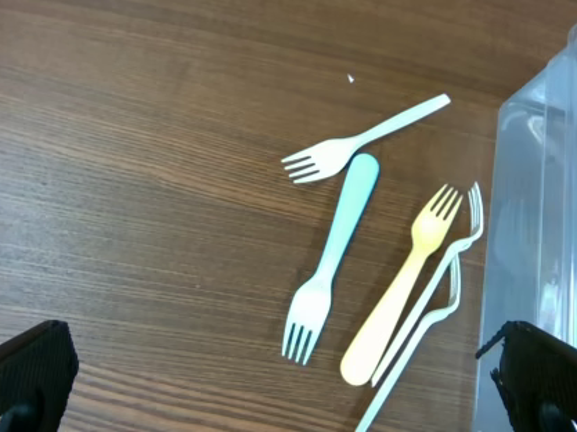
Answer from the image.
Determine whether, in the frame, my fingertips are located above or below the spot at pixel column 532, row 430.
Above
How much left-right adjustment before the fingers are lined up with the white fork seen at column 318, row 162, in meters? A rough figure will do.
Right 0.02 m
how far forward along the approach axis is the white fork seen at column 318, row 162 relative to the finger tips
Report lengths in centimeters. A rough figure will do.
24 cm
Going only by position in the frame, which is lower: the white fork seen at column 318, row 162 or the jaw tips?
The jaw tips
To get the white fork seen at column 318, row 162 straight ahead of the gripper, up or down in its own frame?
Down
